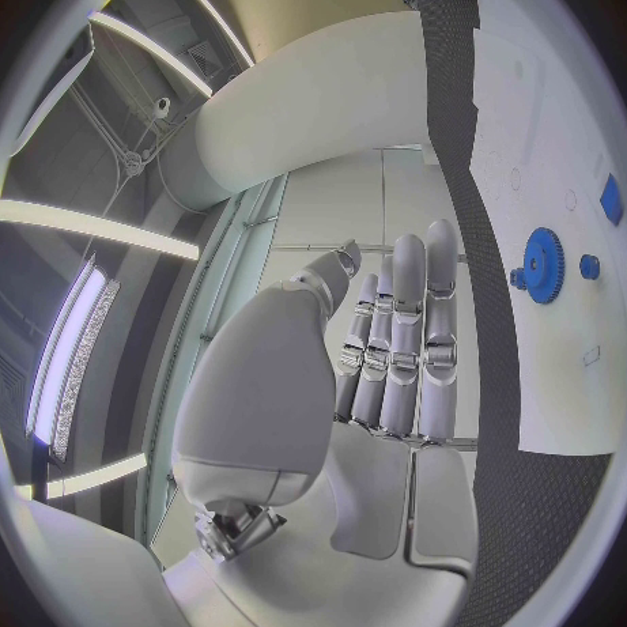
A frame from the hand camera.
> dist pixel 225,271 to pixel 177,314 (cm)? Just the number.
66.0
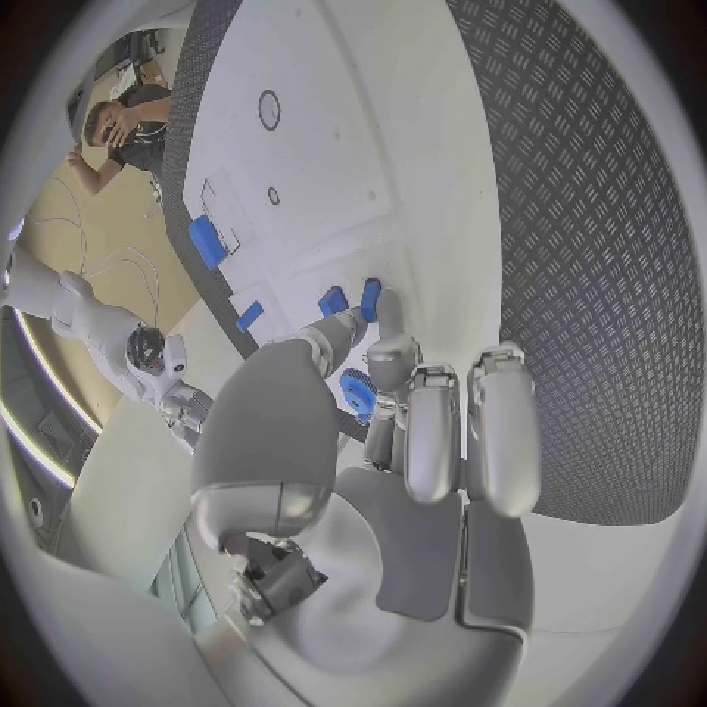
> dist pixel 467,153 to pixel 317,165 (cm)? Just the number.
8.2
